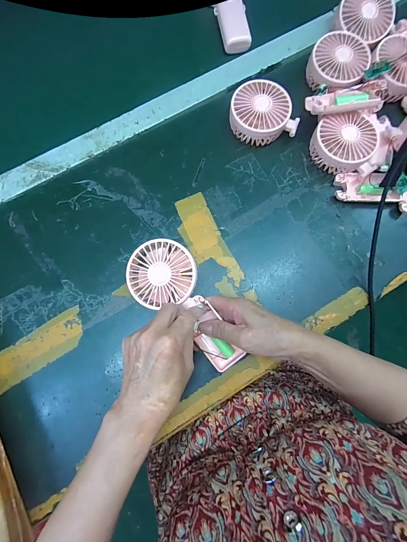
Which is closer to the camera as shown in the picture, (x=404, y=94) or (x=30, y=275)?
(x=30, y=275)

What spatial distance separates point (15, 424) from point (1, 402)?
0.111 feet

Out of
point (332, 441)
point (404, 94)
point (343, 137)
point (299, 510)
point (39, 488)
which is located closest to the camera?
point (299, 510)

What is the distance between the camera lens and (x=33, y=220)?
370mm

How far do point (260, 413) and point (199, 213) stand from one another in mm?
283

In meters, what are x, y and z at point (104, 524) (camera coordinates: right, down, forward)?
(-0.083, 0.213, 0.212)

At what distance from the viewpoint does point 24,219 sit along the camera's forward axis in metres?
0.370

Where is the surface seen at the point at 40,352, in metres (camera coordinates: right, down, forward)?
(-0.215, 0.108, 0.333)

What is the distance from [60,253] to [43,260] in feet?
0.081

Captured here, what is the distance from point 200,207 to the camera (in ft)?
1.237

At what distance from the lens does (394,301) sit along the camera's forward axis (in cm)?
125.6

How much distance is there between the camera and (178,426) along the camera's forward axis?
1.051 feet

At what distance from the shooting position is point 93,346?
338 mm

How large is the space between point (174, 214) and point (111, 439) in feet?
0.920

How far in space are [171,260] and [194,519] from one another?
0.243 metres

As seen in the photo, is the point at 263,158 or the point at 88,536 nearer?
the point at 88,536

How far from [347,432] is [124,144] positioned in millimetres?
459

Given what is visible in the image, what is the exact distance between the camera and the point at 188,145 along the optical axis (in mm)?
395

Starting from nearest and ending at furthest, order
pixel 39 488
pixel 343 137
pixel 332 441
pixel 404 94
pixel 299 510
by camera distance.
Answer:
1. pixel 299 510
2. pixel 332 441
3. pixel 39 488
4. pixel 343 137
5. pixel 404 94

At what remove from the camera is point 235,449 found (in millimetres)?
278

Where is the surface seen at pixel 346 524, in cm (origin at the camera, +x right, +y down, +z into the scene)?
(10.1, 17.9, 17.8)

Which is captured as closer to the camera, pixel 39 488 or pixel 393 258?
pixel 39 488

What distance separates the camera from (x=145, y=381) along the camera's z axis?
231mm
